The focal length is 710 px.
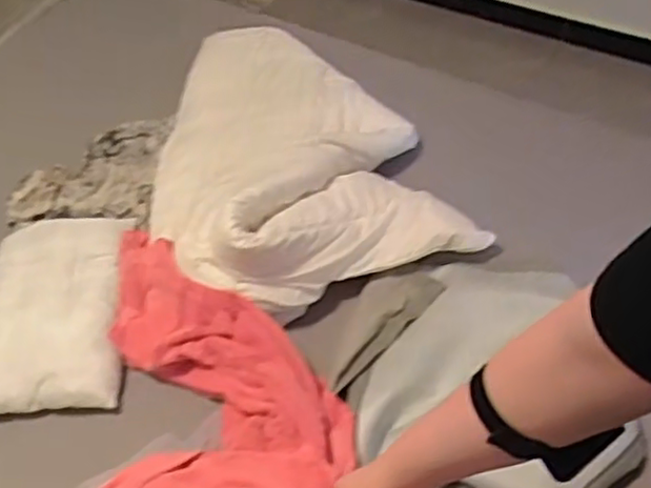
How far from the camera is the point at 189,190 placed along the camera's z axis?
130.4 cm

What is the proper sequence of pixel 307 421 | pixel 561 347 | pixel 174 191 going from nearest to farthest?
pixel 561 347 → pixel 307 421 → pixel 174 191

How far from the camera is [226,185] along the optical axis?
1302 millimetres

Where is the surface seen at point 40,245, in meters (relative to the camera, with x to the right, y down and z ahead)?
(-0.505, 0.003, 1.240)

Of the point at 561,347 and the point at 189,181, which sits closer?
the point at 561,347

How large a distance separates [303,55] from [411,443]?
997 mm

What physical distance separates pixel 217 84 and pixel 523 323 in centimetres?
75.1

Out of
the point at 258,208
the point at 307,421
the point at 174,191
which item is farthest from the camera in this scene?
the point at 174,191

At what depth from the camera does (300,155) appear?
119.4 cm

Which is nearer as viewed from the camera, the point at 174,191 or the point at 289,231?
the point at 289,231

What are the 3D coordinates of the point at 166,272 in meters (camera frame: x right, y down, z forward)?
(-0.260, 0.047, 1.152)

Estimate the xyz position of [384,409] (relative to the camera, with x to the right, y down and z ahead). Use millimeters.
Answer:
(83, 235, 1002)

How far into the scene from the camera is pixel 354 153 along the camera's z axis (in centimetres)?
126.6

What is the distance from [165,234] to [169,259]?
9.0cm

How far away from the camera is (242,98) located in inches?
54.46

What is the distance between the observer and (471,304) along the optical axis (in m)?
1.098

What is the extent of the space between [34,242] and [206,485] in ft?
1.891

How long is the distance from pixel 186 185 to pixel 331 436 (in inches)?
22.01

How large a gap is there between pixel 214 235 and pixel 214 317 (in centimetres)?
12.9

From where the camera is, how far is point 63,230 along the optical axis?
126.6 centimetres

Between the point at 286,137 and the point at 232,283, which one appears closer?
the point at 232,283

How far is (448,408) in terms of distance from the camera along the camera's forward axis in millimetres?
595

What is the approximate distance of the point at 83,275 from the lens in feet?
3.983
